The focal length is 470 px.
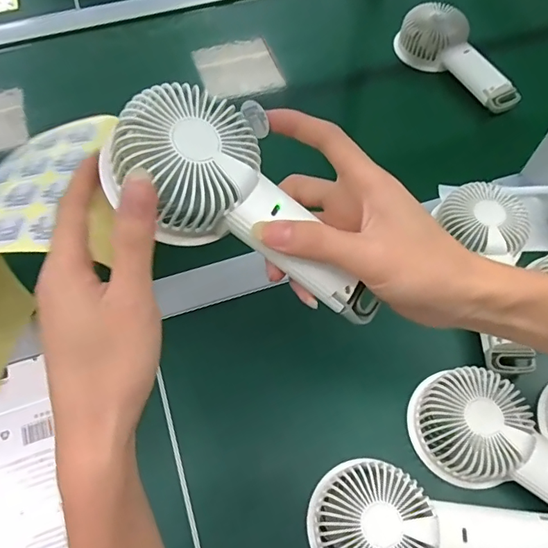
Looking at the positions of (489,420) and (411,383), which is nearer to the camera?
(489,420)

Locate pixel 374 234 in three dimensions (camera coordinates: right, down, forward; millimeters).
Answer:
(55, -22, 256)

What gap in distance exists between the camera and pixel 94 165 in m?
0.270

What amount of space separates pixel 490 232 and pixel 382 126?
475 mm

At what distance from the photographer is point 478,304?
26.4 centimetres

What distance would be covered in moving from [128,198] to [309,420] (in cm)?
27.5

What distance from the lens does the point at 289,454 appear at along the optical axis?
403 mm

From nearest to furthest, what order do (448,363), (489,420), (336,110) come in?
(489,420), (448,363), (336,110)

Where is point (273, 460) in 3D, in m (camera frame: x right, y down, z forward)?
(0.000, 0.156, 0.397)

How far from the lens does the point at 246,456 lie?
1.282 feet

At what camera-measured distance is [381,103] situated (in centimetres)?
82.0

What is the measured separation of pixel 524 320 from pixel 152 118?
23.5cm

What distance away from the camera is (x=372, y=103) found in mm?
829

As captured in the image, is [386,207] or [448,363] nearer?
[386,207]

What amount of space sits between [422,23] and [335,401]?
18.50 inches

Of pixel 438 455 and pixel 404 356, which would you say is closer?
pixel 438 455

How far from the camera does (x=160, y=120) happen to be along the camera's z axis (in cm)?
24.8

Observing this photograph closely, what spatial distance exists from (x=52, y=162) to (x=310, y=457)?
0.304m

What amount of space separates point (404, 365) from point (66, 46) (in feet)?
2.176

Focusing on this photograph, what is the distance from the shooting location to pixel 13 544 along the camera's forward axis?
1.057ft

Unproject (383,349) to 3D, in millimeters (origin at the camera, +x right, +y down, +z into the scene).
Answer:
(100, 69, 436)

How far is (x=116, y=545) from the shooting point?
0.223m

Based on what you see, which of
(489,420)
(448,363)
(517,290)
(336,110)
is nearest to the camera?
(517,290)
